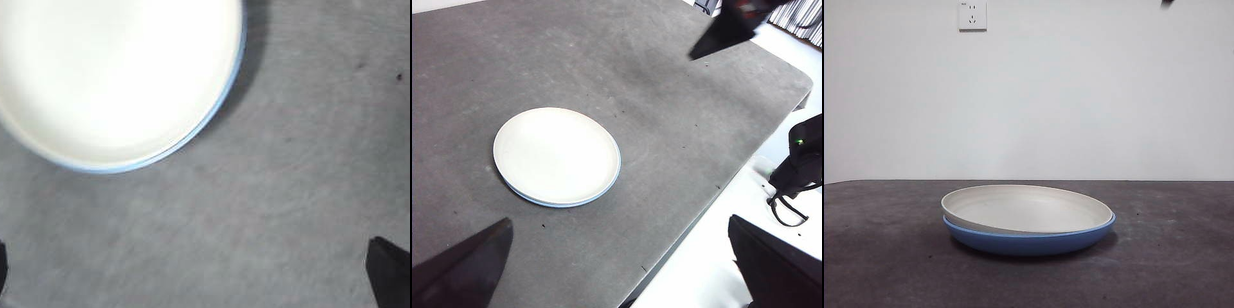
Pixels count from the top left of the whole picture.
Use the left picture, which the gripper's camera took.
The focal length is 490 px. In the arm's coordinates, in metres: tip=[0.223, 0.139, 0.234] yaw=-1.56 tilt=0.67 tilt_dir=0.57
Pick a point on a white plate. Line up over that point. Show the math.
White plate: at (107, 18)
Spot straight below the gripper: (312, 239)
Error right in the picture: about -0.144 m
Error up in the picture: about 0.162 m
Picture right, in the arm's axes = (cos(yaw), sin(yaw)) = (cos(-1.56), sin(-1.56)) = (0.011, -1.000)
Picture up, in the arm's axes = (-sin(yaw), cos(yaw)) = (1.000, 0.011)
Move = error right * picture right + error up * picture up = -0.144 * (0.011, -1.000) + 0.162 * (1.000, 0.011) = (0.160, 0.146) m
Goal = tip + move = (0.223, 0.139) + (0.160, 0.146) = (0.383, 0.285) m
Distance to move = sqrt(0.160^2 + 0.146^2) = 0.217 m
Already lined up (within 0.02 m)? 0.217 >= 0.02, so no
